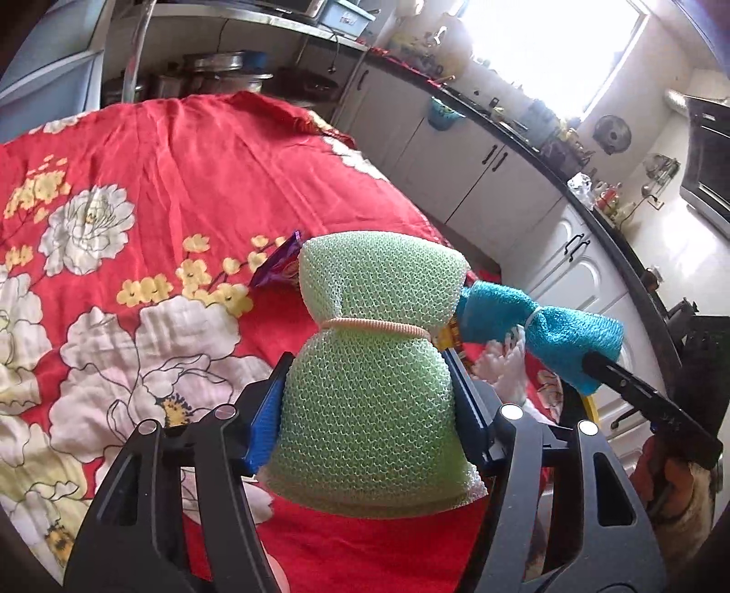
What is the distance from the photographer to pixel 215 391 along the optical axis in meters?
0.147

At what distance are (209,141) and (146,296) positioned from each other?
0.809 ft

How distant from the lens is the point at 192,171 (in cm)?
24.6

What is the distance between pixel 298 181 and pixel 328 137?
0.630 feet

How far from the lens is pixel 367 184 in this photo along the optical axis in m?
0.376

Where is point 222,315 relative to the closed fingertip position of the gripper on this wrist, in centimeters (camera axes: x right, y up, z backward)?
(-9.9, 1.7, -4.7)

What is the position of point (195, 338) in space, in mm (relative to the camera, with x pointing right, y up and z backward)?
(-110, -31, -157)

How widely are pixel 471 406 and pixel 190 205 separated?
0.268 meters

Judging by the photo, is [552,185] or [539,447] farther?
[552,185]

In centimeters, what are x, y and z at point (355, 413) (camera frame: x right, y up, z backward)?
(-0.3, -4.1, -8.6)

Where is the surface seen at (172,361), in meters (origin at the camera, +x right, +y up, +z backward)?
(-0.120, -0.044, -0.141)

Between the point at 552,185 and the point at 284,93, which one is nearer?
the point at 284,93

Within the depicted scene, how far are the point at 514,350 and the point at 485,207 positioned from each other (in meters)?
1.403

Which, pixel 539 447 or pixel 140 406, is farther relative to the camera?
pixel 140 406

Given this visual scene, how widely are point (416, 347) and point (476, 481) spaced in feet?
0.190

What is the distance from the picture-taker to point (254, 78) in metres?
0.635

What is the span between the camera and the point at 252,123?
14.43 inches

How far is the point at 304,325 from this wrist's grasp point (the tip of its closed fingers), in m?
0.089

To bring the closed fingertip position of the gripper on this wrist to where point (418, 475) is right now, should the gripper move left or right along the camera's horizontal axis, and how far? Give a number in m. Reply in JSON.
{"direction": "right", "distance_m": 0.018}

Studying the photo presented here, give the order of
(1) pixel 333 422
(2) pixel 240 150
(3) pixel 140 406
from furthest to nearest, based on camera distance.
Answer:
(2) pixel 240 150
(3) pixel 140 406
(1) pixel 333 422

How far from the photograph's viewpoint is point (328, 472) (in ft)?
0.253

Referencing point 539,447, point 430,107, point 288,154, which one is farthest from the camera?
point 430,107

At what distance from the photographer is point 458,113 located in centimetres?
105.2

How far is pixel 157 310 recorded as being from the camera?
15.0cm

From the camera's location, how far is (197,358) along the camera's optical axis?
151 millimetres

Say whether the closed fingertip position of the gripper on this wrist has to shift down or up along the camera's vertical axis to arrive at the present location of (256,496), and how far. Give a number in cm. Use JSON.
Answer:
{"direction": "down", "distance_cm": 8.2}

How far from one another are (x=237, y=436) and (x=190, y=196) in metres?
0.245
